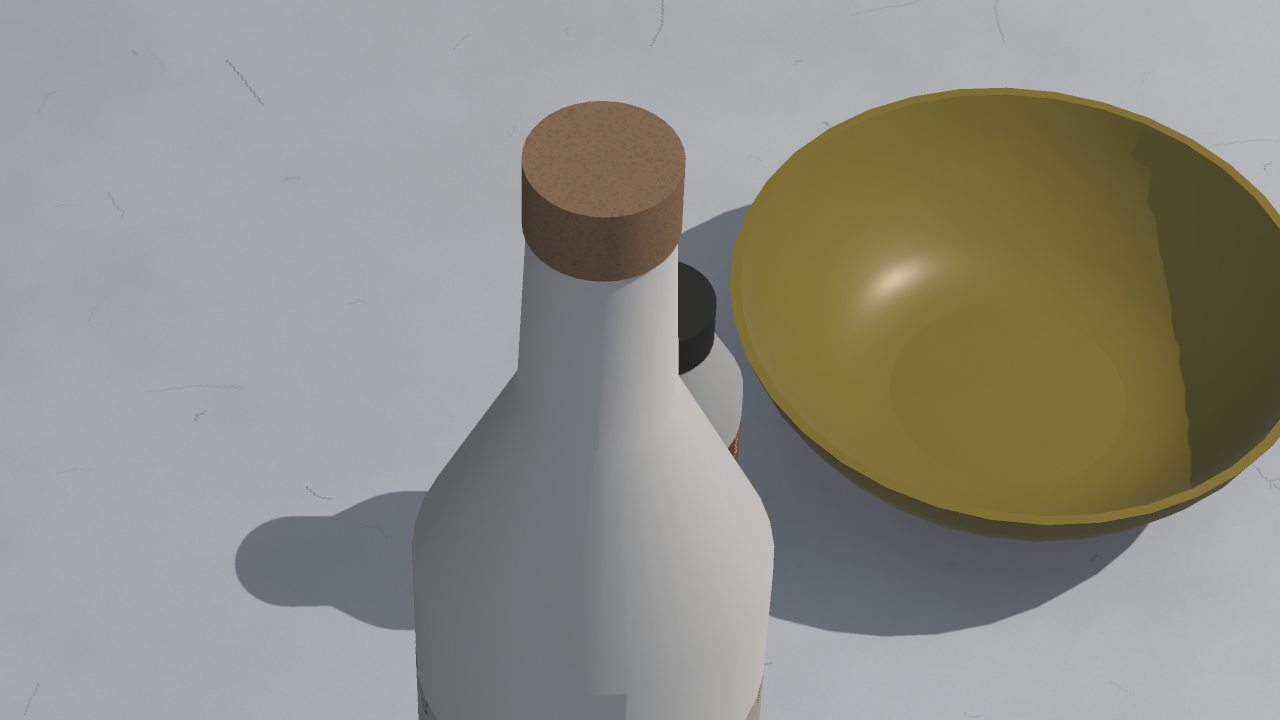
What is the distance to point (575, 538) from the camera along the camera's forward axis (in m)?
0.631

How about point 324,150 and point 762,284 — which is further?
point 324,150

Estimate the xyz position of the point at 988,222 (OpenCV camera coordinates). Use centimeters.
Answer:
(10.6, -4.2, 97.4)

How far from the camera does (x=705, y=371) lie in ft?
2.727

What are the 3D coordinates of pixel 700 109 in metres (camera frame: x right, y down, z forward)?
(0.019, -0.080, 1.024)

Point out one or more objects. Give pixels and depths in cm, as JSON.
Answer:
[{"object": "bowl", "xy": [1016, 311], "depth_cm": 96.5}]

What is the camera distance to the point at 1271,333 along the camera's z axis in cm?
92.4

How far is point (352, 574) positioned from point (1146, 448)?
0.232m

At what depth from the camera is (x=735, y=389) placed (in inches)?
33.21

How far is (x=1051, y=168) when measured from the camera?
97.1 cm

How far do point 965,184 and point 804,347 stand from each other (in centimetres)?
8.0

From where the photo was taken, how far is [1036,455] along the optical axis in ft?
3.044

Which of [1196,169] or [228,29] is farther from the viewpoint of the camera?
[228,29]

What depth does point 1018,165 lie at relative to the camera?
972 millimetres

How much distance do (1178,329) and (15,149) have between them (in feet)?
1.195

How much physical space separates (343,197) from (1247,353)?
0.920 ft

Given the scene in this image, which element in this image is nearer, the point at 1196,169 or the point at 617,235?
the point at 617,235

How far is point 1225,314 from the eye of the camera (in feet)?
3.091
